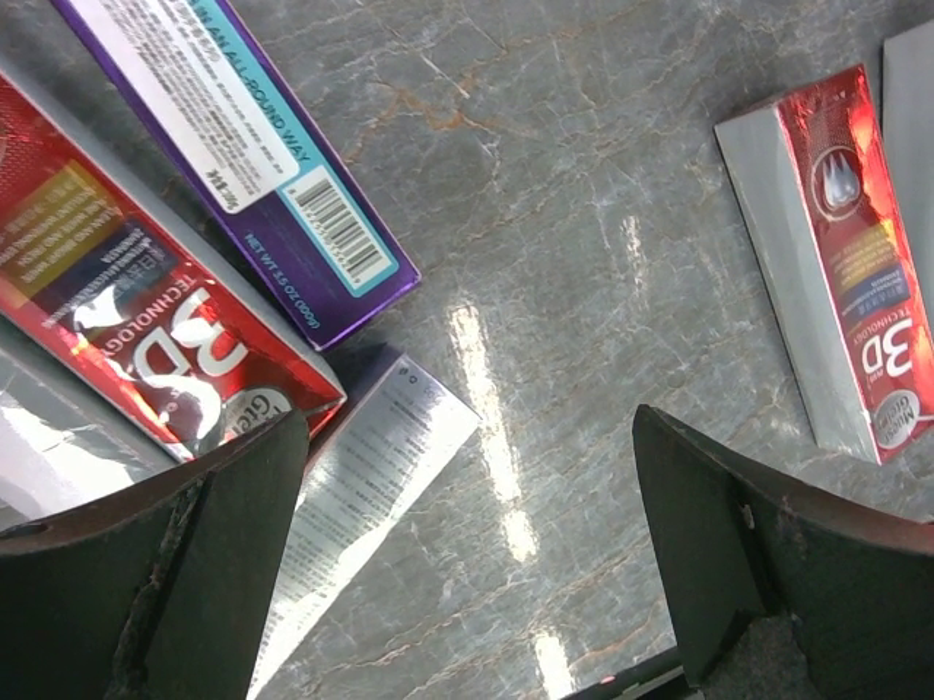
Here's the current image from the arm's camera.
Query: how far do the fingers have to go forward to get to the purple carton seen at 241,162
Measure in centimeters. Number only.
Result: 9.4
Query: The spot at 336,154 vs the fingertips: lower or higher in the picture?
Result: Higher
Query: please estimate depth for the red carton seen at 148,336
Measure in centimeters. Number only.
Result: 19.2
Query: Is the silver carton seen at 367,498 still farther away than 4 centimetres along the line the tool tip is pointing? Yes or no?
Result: No
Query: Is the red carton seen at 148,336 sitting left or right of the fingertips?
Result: left
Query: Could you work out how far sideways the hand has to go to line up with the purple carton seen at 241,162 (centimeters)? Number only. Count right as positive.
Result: -7.8
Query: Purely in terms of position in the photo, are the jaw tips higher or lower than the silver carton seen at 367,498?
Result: Higher
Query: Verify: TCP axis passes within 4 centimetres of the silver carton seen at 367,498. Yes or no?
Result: No
